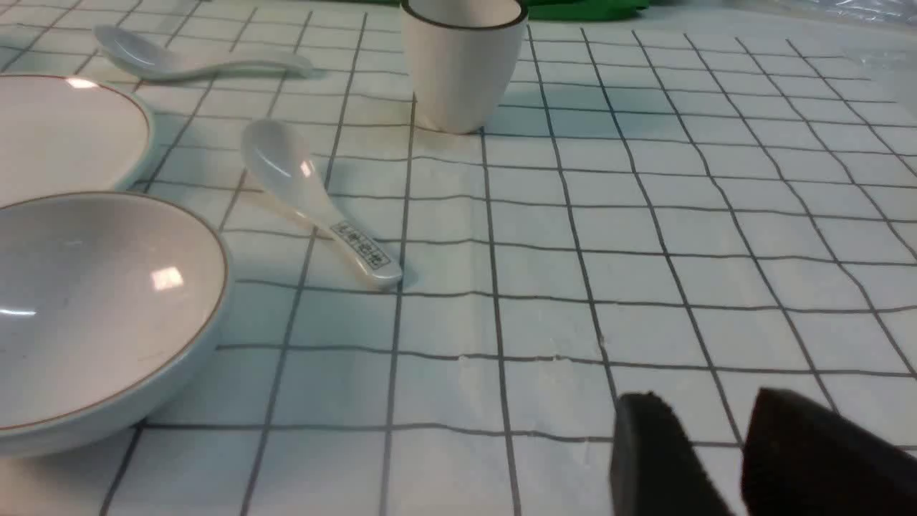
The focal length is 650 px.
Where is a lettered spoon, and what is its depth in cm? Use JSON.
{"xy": [314, 201], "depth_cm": 34.9}
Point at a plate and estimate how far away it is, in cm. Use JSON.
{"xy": [64, 128], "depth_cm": 38.7}
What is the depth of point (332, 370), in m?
0.273
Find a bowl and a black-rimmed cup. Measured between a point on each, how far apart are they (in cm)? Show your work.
Bowl: pixel (92, 307), depth ≈ 29.0 cm
Black-rimmed cup: pixel (461, 64), depth ≈ 38.0 cm
Difference across the image ≈ 21.2 cm
Depth difference = 38.0 − 29.0 = 9.0 cm
Distance = √(difference across the image² + depth difference²) = √(21.2² + 9.0²) = 23.0 cm
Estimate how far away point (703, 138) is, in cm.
44.0
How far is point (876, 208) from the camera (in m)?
0.391
